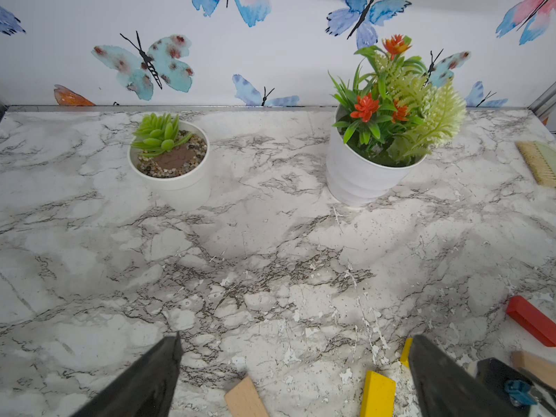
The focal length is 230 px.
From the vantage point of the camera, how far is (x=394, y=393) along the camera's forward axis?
0.821 feet

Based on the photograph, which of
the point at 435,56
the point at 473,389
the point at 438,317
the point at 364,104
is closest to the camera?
the point at 473,389

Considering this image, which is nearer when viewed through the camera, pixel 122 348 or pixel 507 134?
pixel 122 348

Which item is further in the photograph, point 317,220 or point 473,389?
point 317,220

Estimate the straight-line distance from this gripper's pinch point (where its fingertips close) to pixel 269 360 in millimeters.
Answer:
211

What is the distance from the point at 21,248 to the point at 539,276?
2.434 ft

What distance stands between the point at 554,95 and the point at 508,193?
34.3 centimetres

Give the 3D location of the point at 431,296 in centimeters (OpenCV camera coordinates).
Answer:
(21.9, 11.7, 32.0)

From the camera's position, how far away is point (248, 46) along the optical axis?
407 mm

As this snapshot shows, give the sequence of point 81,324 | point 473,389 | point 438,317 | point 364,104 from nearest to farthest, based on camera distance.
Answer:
1. point 473,389
2. point 364,104
3. point 81,324
4. point 438,317

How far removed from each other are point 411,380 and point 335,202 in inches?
9.46

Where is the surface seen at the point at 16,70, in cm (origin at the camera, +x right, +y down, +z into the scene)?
(-41.6, -20.6, 39.9)

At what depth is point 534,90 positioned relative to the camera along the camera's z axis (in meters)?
0.539

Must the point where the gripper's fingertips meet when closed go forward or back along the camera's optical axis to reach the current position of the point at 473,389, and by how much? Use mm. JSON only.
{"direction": "back", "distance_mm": 32}

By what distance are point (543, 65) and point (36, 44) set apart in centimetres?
95.3

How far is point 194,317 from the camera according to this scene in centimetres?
28.6

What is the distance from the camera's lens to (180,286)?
30.2 cm

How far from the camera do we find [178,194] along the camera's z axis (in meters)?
0.311

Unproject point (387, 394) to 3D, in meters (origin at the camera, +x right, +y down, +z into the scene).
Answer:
(0.122, 0.193, 0.249)

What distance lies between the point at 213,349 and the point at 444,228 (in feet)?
1.269

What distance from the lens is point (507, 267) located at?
13.82 inches

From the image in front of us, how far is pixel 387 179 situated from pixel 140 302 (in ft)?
1.104

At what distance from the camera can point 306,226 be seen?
355 millimetres

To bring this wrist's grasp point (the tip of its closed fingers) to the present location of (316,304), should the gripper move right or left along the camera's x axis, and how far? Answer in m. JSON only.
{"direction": "right", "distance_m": 0.046}

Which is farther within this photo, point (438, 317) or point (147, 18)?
point (147, 18)

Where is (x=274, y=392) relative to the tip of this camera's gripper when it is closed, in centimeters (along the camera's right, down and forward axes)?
(-0.8, 14.0, 16.3)

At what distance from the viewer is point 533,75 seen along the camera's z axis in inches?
19.89
